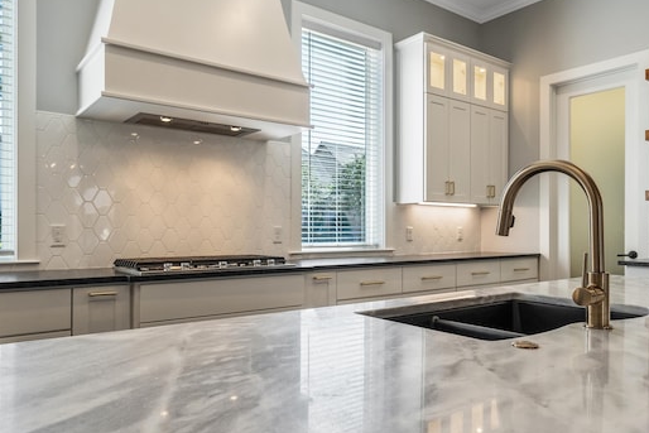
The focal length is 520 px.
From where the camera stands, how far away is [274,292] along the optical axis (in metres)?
2.67

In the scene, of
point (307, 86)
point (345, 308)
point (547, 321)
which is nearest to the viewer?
point (345, 308)

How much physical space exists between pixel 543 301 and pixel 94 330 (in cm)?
177

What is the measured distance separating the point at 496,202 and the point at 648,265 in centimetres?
143

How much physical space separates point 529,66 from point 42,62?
370cm

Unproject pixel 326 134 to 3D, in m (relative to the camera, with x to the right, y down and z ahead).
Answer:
(0.01, -0.59, 3.78)

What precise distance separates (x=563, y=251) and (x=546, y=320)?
3.01 m

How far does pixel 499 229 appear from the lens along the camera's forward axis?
1138 millimetres

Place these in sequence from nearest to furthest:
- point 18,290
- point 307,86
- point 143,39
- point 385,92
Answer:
point 18,290
point 143,39
point 307,86
point 385,92

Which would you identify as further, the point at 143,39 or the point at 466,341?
the point at 143,39

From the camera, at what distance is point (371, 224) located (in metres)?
4.02

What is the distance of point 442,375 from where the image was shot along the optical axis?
2.46 feet

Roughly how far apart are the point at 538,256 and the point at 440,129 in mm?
1392

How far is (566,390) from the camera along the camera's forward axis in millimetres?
685

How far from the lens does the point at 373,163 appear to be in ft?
13.3

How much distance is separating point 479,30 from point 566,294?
387cm

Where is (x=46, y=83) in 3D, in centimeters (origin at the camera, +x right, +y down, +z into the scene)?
(-142, -67, 266)

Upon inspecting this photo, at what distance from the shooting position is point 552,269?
431 cm

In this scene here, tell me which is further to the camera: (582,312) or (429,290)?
(429,290)

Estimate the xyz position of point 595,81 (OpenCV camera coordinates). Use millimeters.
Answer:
(2124, -1057, 4117)

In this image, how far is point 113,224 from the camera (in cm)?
280

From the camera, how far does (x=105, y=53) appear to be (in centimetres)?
229

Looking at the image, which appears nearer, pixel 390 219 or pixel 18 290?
pixel 18 290
